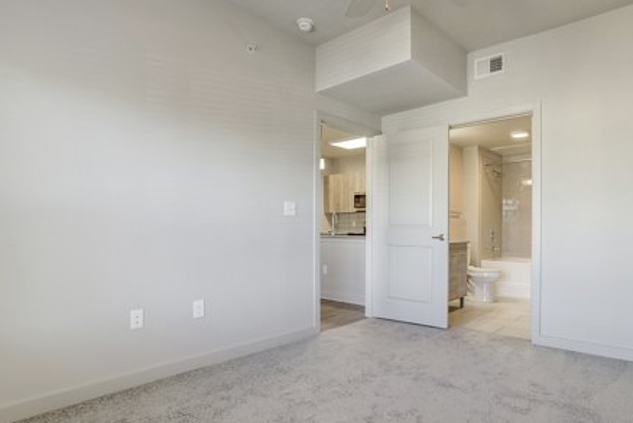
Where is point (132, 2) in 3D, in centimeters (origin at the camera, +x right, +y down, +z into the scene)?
(-115, -132, 269)

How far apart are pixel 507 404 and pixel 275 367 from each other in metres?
1.60

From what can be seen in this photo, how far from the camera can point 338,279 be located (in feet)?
17.8

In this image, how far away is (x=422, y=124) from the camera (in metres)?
4.16

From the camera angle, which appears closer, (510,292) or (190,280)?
(190,280)

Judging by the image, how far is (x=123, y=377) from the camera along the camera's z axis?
99.0 inches

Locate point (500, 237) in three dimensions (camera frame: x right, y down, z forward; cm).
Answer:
(348, 50, 695)

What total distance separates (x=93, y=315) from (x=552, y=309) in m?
3.42

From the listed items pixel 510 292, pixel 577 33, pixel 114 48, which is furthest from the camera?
pixel 510 292

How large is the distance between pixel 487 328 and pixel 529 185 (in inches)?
158

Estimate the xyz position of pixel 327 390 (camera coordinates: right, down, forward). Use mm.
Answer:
(75, 1132, 2376)

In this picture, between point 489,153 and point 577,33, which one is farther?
point 489,153

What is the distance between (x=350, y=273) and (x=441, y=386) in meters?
2.95

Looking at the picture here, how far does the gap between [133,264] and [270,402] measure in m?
1.23

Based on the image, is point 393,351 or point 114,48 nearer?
point 114,48

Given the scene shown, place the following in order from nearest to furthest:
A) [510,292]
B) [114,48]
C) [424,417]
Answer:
1. [424,417]
2. [114,48]
3. [510,292]

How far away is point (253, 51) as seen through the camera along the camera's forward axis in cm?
331

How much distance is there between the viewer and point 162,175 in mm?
2767

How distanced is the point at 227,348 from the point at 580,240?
2975mm

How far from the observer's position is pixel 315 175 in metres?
3.73

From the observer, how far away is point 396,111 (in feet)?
14.4

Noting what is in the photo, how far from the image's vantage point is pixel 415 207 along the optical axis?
4.05 metres

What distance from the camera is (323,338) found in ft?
11.7
